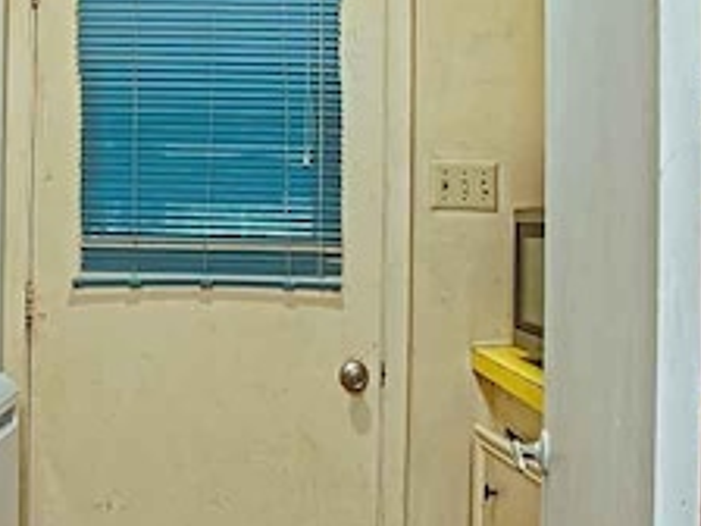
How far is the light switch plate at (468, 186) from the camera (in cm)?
259.2
